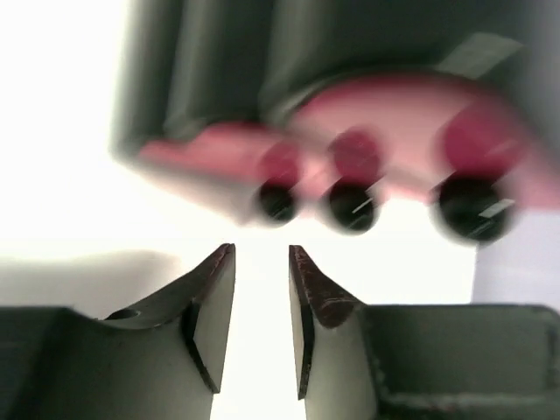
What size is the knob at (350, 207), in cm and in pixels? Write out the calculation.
Actual size ≈ 2.3 cm
Edge pixels: (328, 207), (374, 207)
Size in the image = 374 - 328 = 46 px
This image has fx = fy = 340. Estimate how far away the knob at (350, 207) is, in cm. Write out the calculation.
Depth = focal length * actual size / size in the image = 340 * 2.3 / 46 = 17.0 cm
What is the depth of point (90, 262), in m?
0.184
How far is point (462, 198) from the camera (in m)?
0.130
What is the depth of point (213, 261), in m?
0.119
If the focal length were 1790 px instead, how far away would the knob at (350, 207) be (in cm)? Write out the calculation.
Depth = focal length * actual size / size in the image = 1790 * 2.3 / 46 = 89.5 cm
